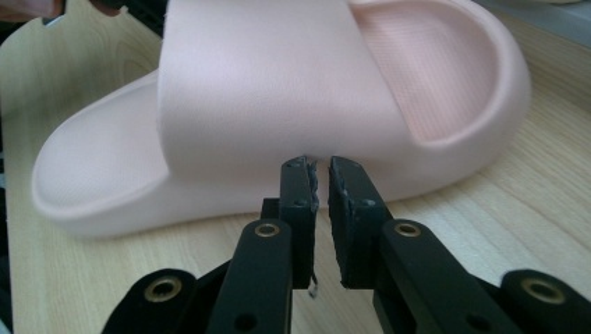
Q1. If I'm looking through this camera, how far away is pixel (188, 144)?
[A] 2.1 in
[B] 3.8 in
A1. [B]

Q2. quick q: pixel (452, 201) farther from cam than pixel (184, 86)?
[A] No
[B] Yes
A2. [B]

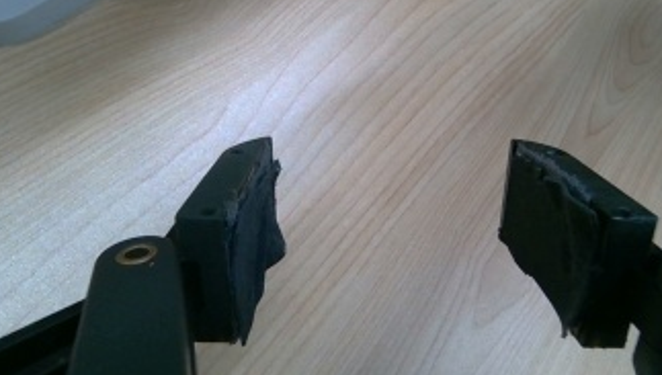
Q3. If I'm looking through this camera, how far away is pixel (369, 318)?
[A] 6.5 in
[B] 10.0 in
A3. [A]

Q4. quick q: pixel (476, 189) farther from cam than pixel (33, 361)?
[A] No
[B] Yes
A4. [B]

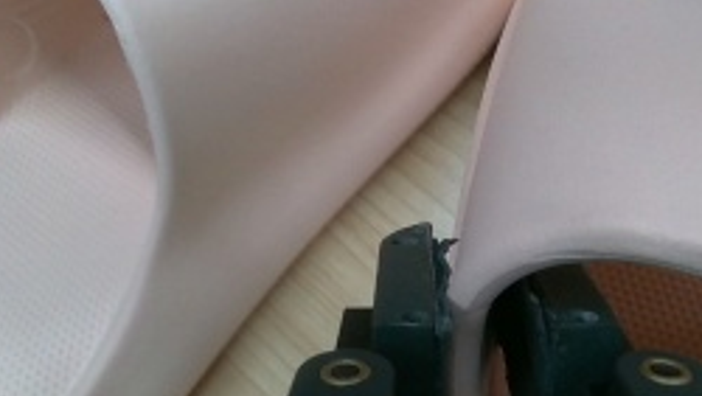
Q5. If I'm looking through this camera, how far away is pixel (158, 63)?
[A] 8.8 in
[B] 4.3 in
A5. [B]

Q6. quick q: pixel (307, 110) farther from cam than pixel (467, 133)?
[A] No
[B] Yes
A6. [A]

